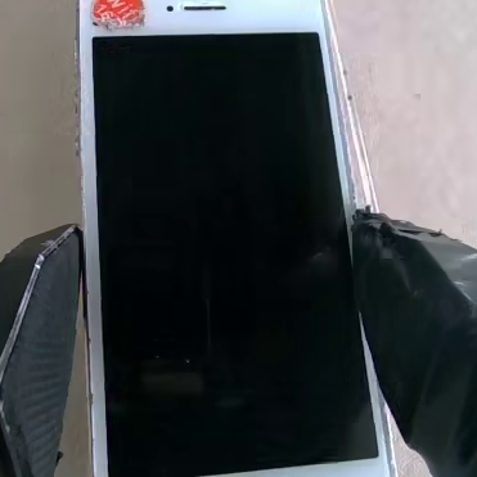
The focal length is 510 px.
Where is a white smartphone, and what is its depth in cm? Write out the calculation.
Position in the image: (234, 395)
Edges: (87, 244), (349, 235)
Size in pixels = sqrt((349 - 87)^2 + (244 - 235)^2) = 262 px
Real size: about 5.1 cm
Depth = focal length * real size / size in pixels = 510 * 5.1 / 262 = 9.9 cm
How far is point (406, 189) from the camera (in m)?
0.122
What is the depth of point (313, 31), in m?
0.111
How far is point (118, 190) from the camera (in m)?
0.100
